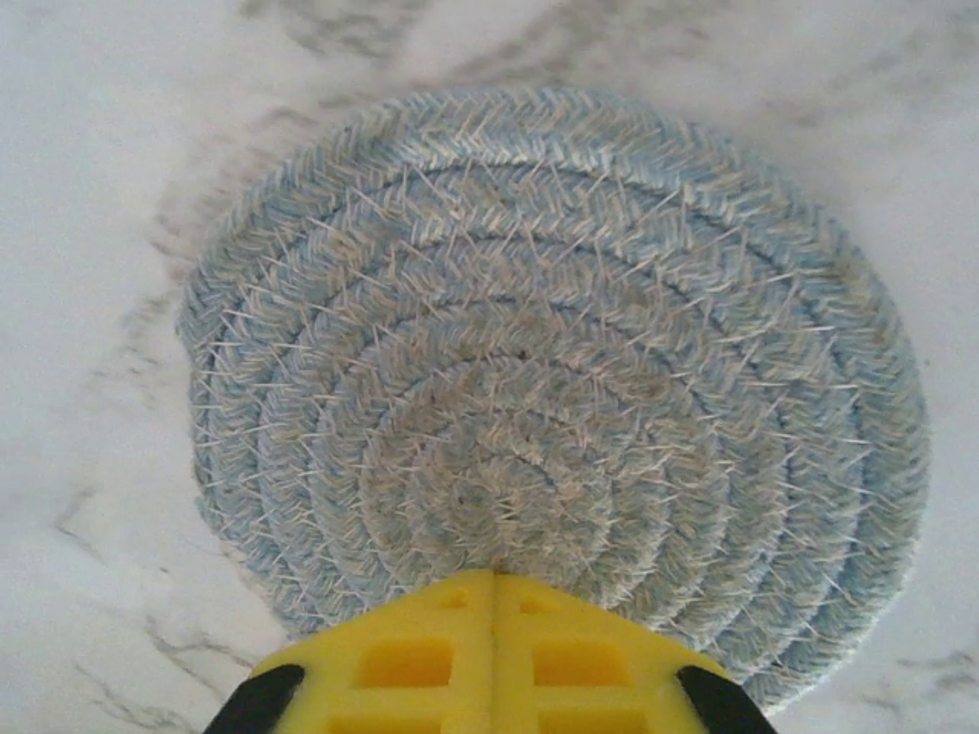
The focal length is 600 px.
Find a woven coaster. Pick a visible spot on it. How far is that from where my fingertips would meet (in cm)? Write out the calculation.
Where the fingertips would meet: at (493, 604), depth: about 9.3 cm
Woven coaster: at (551, 383), depth: about 8.2 cm
Ahead = object depth - fingertip depth = 8.2 - 9.3 = -1.1 cm
Right of the fingertips: about 0.8 cm
Down from the fingertips: about -3.5 cm
Distance = sqrt(ahead^2 + right^2 + down^2) = sqrt((-1.1)^2 + 0.8^2 + (-3.5)^2) = 3.8 cm
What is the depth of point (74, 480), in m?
0.107
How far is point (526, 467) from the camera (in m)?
0.087
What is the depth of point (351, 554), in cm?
9.6
